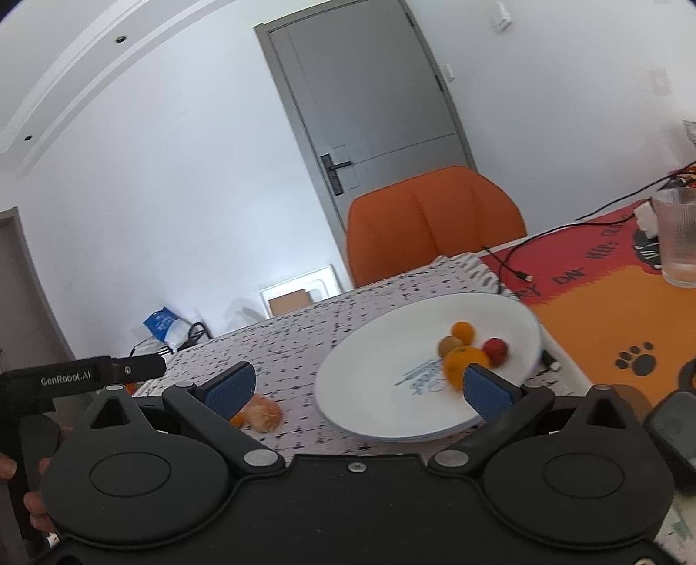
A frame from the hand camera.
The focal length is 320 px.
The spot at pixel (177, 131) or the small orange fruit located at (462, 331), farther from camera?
The spot at pixel (177, 131)
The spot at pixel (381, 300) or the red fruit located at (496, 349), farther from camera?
The spot at pixel (381, 300)
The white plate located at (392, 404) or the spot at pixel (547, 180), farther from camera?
The spot at pixel (547, 180)
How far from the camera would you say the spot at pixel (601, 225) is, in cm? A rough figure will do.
Approximately 47 centimeters
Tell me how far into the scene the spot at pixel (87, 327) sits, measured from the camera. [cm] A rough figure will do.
Approximately 201 centimeters
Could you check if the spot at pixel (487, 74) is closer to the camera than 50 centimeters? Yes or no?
No
